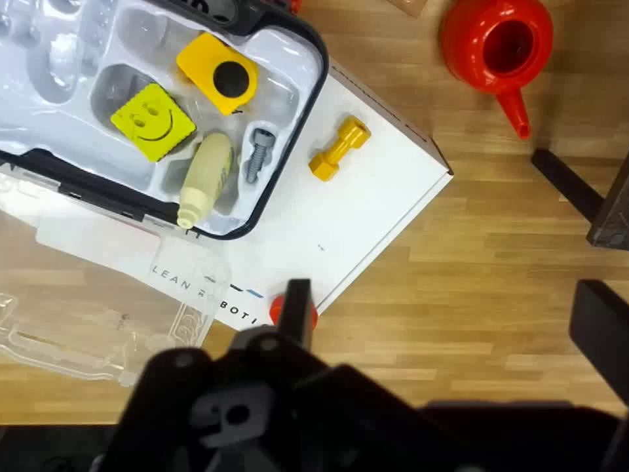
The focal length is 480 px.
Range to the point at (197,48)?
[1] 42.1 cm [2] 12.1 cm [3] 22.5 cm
1
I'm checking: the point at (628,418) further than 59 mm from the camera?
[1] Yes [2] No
1
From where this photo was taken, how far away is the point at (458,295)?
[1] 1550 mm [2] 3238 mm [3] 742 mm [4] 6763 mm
3
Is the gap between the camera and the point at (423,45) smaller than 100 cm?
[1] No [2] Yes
2
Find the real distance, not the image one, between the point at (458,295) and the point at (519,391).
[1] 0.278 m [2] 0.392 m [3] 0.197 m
1
